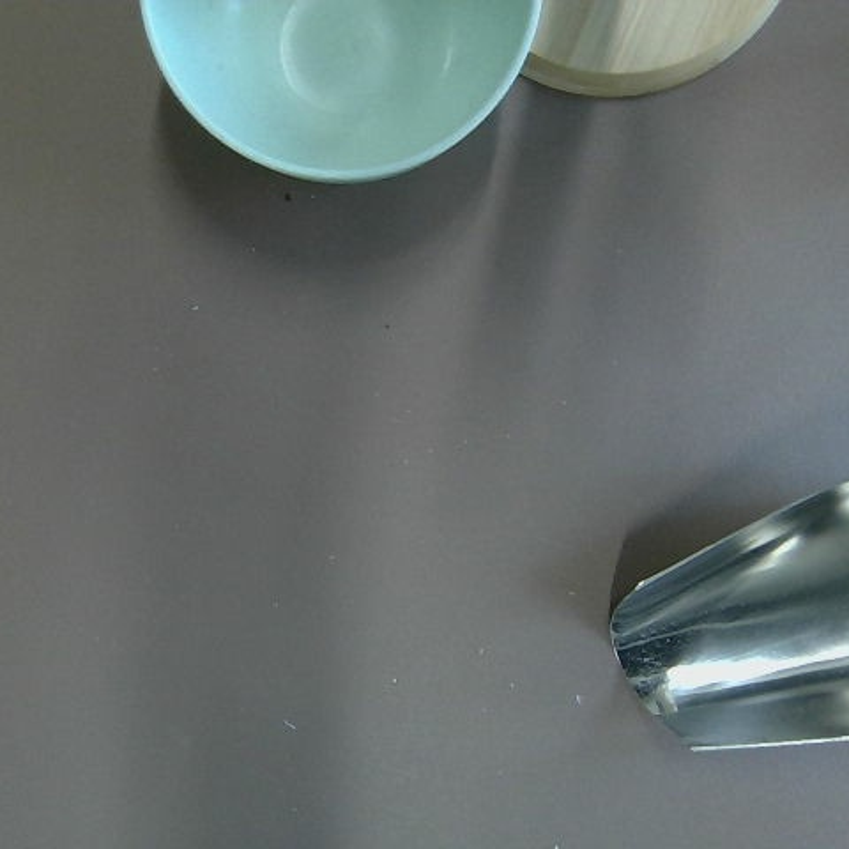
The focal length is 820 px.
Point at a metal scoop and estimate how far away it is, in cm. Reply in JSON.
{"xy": [807, 621], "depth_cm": 31.1}
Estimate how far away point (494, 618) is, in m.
0.337
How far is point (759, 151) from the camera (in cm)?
32.7
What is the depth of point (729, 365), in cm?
33.0
